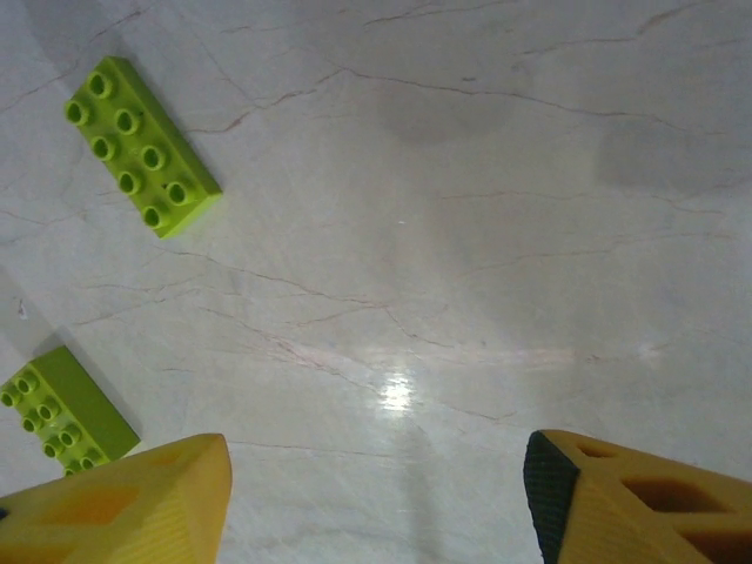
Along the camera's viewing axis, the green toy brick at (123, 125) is 7 inches out.
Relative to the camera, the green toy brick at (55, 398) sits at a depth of 9 inches.
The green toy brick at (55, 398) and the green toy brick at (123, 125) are 5 inches apart.
